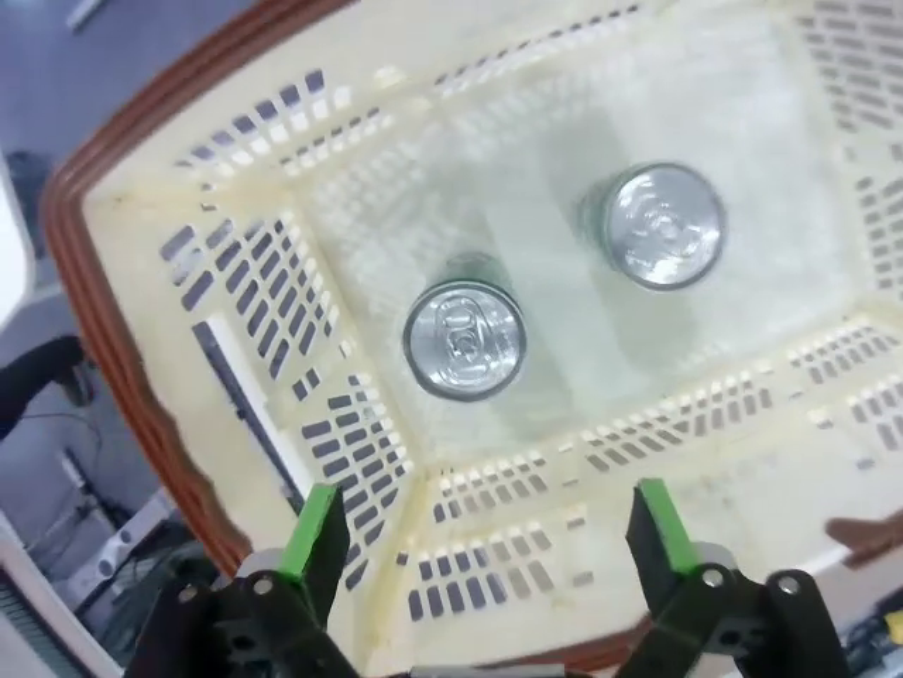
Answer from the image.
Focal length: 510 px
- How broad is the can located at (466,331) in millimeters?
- Something like 50 millimetres.
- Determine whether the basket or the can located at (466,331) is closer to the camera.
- The can.
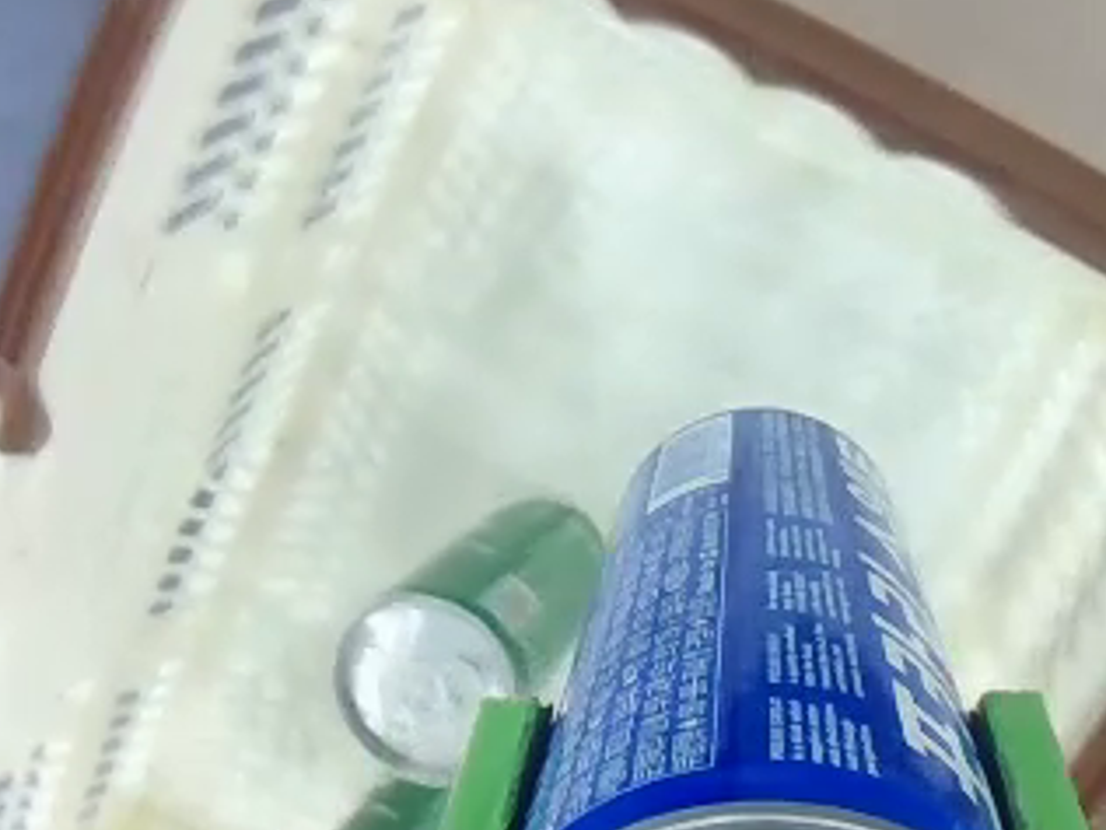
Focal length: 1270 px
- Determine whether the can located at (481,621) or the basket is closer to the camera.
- The can.
